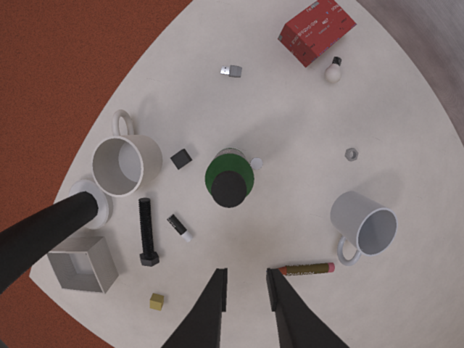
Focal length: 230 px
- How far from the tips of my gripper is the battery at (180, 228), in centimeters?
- Something like 21.9 centimeters.
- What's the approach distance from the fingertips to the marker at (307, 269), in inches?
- Looks like 7.2 inches.
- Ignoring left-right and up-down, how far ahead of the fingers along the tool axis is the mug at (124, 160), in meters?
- 0.202 meters or so.
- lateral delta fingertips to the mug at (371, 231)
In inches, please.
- Roughly 8.4 inches to the right.
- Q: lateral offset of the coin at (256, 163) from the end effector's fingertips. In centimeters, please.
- About 2.2 centimeters to the right, I think.
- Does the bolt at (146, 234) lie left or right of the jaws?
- Pretty sure it's left.
